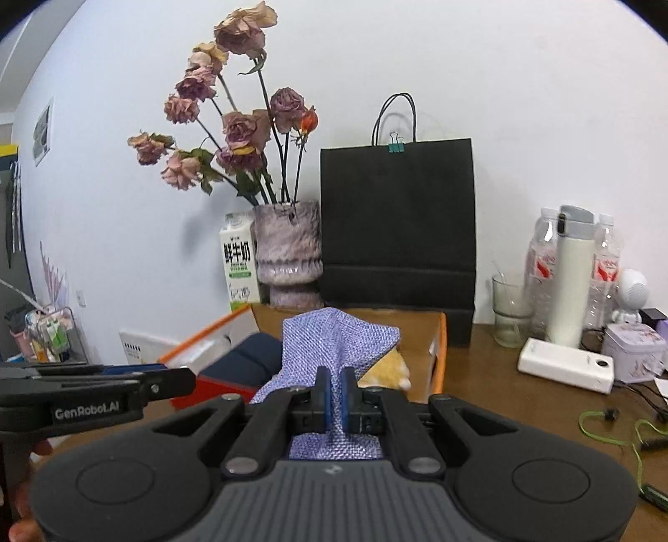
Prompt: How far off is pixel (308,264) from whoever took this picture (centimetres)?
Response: 54.9

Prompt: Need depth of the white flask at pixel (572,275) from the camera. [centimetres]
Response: 35.3

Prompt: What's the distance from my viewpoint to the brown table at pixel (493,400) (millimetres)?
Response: 336

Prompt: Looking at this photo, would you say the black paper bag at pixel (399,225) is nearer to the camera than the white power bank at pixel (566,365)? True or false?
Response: False.

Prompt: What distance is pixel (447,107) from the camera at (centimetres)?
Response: 46.4

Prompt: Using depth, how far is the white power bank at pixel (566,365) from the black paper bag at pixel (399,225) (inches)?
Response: 12.8

